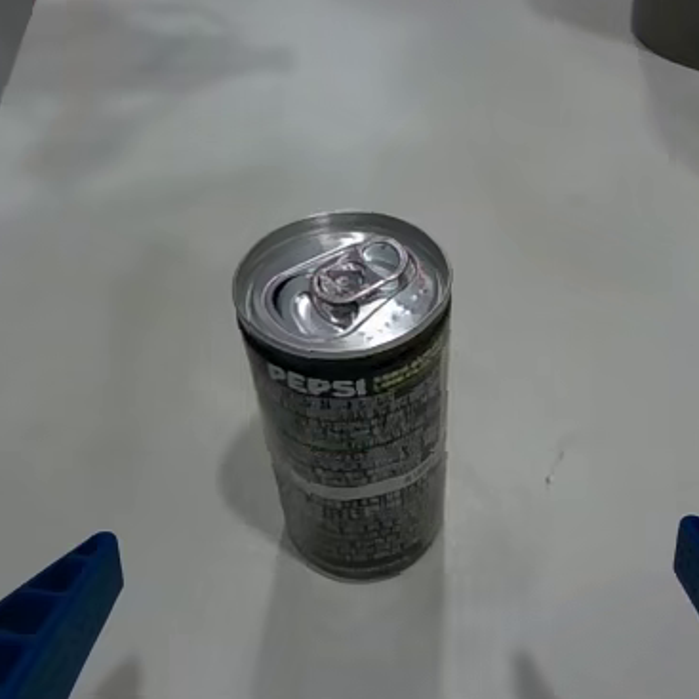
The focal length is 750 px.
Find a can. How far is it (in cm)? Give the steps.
Location: (345, 423)
Opposite edges: (256, 396), (446, 396)
Size in pixels = 446 - 256 = 190 px
Physical size: about 4.8 cm
Depth = focal length * physical size / size in pixels = 750 * 4.8 / 190 = 18.9 cm
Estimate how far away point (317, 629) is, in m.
0.22
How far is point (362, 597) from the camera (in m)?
0.22
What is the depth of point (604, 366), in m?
0.29
